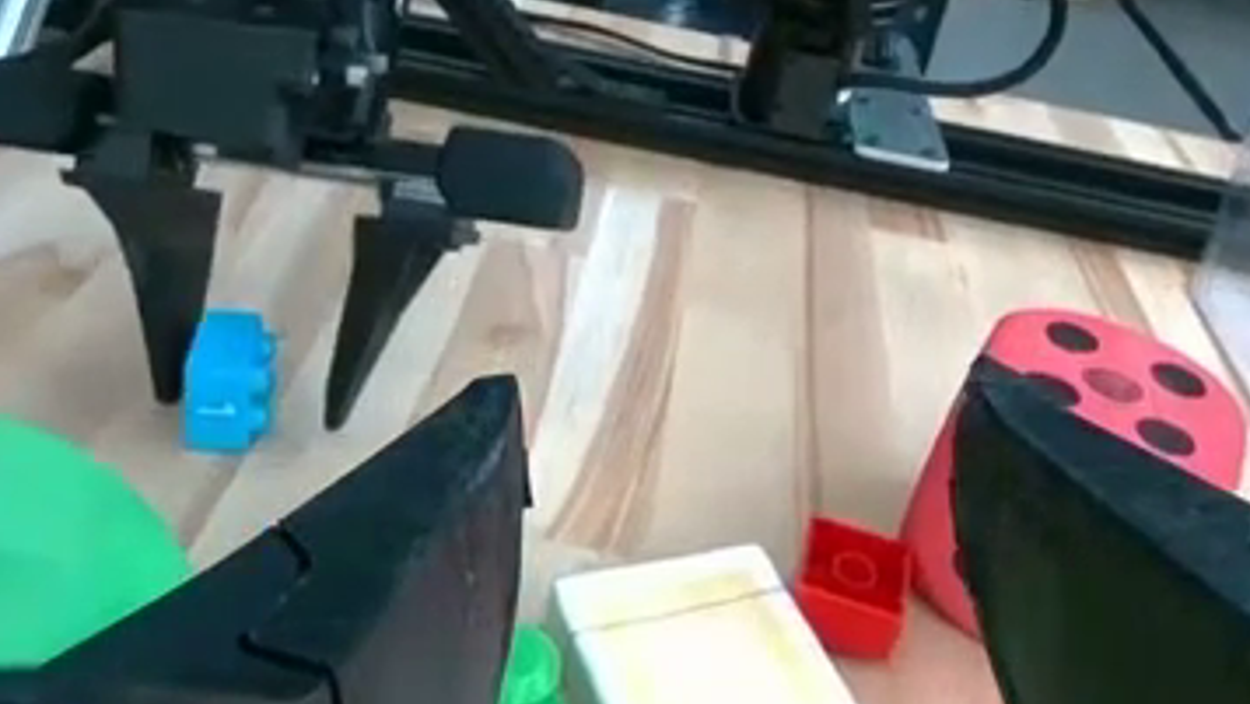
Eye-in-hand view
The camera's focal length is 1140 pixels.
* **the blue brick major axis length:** 1.8 inches
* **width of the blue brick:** 1.1 inches
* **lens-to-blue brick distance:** 13.8 inches
